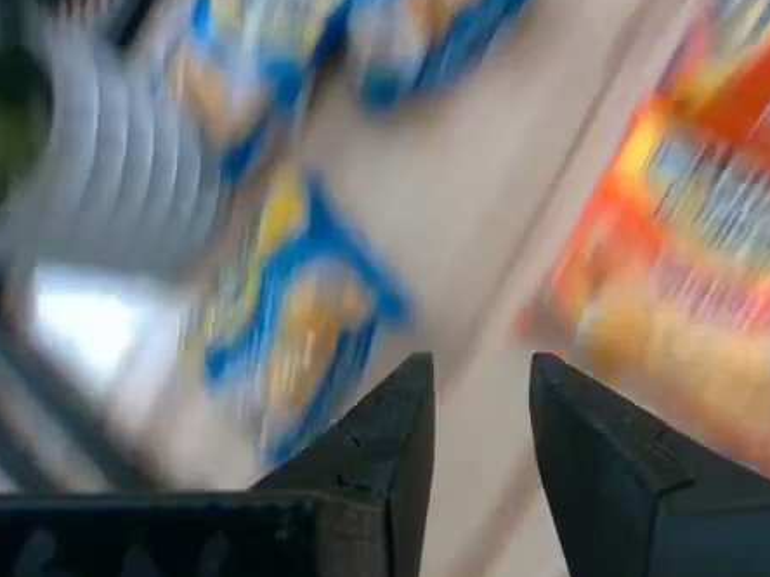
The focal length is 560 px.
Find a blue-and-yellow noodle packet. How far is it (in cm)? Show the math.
Pixel: (300, 302)
Endpoints: (229, 402), (352, 230)
Apparent span = sqrt((352 - 229)**2 + (402 - 230)**2) = 211 px
Actual span ~ 11.5 cm
Distance = focal length * actual span / apparent span = 560 * 11.5 / 211 = 30.5 cm
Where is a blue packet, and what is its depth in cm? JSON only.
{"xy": [266, 23], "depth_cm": 34.4}
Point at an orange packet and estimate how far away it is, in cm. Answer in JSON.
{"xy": [725, 288], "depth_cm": 23.7}
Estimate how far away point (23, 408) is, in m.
0.391
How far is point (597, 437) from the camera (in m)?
0.072
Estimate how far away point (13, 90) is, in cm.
26.8
